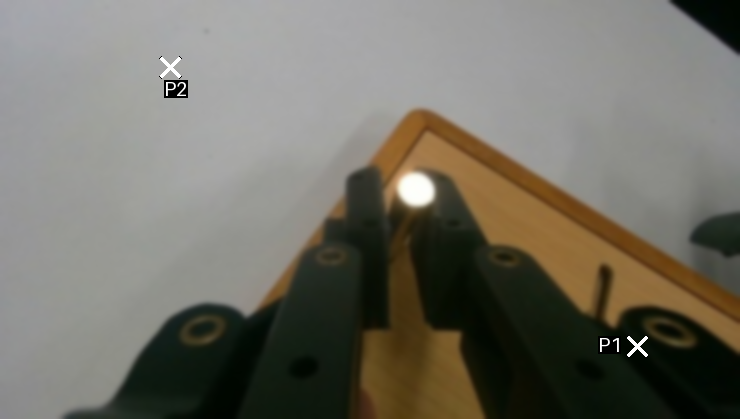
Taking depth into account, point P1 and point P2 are 15 cm apart.
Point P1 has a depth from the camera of 6 cm.
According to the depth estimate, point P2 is 14 cm from the camera.
